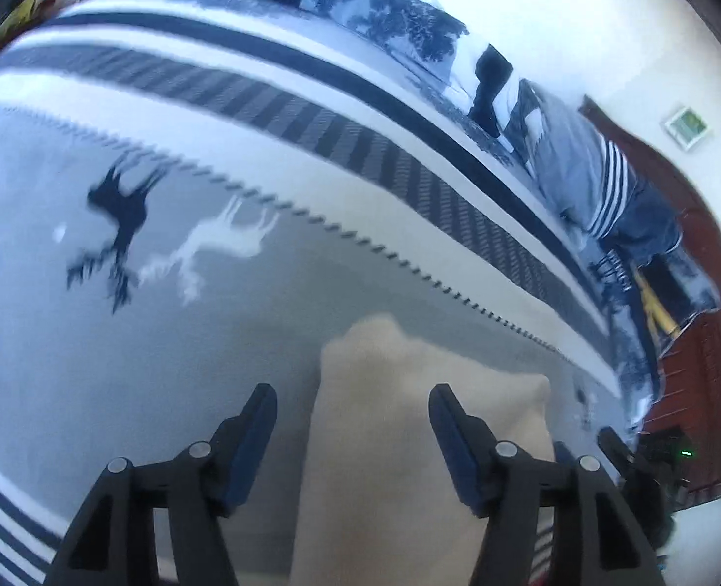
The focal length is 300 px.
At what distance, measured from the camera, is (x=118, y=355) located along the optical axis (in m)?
0.108

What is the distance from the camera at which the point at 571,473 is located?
59 millimetres

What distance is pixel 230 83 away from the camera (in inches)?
9.34

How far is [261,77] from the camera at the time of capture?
0.266 meters

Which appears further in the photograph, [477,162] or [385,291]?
[477,162]

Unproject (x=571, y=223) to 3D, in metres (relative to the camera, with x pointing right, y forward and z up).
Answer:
(0.592, 0.683, 0.204)

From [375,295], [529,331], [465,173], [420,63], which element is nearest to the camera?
[375,295]

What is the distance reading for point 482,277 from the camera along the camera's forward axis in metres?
0.309

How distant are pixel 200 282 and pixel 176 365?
4.7cm

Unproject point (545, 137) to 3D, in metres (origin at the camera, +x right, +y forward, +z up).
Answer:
(0.440, 0.553, 0.377)

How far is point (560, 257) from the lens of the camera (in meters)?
0.540

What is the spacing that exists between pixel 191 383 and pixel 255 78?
0.314m

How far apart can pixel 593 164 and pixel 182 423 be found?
0.835m

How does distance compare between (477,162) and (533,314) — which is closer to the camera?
(533,314)

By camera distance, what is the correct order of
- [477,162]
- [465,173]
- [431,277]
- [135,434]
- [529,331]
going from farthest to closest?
[477,162] > [465,173] > [529,331] > [431,277] > [135,434]

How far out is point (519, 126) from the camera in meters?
0.593

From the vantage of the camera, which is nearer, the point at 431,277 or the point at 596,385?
the point at 431,277

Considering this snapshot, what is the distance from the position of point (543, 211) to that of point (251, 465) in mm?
744

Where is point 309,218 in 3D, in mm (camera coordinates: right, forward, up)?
(-36, 210, 54)

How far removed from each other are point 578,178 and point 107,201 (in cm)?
82.4

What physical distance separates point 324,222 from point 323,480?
17.0 centimetres

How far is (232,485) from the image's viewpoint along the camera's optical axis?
0.203ft

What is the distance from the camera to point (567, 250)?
603 millimetres
